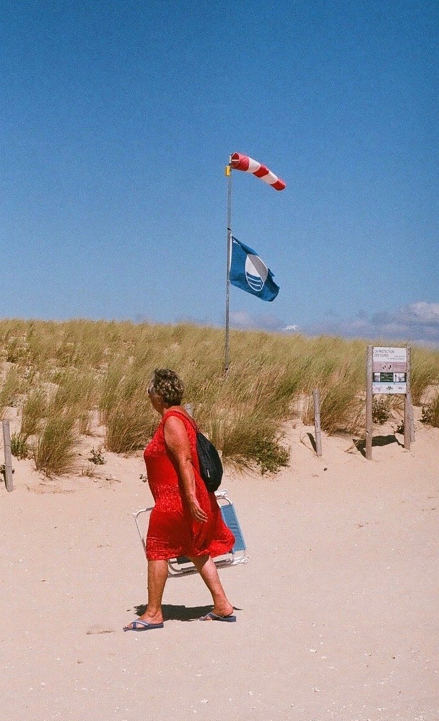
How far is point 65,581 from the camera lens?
22.5 feet

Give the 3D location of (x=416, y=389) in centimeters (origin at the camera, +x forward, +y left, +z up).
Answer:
(1571, -398, -59)

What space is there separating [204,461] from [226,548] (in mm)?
763

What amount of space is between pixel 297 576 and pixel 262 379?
6.19 m

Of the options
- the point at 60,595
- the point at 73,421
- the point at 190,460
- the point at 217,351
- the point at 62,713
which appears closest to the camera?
the point at 62,713

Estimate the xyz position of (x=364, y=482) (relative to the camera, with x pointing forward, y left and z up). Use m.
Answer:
(11.53, -2.16, -1.82)

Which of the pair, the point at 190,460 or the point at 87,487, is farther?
the point at 87,487

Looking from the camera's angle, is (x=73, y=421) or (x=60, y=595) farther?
(x=73, y=421)

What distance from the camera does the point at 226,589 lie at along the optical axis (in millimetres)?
6685

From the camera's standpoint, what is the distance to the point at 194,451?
17.3ft

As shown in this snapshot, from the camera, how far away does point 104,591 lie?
660 centimetres

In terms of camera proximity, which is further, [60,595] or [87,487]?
[87,487]

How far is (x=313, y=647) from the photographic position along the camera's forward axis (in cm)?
522

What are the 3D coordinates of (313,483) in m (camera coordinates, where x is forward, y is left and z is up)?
(11.01, -1.34, -1.75)

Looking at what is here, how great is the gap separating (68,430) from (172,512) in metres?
4.54

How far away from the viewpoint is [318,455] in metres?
11.9

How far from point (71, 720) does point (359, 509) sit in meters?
6.68

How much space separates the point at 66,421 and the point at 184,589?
11.6ft

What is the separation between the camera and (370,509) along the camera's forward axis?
10318 millimetres

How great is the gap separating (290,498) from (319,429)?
1.84 m

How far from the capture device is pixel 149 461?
17.5 feet

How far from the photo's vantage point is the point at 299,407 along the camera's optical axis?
43.6 ft

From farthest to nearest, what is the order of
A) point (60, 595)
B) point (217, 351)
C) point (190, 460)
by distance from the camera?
point (217, 351)
point (60, 595)
point (190, 460)
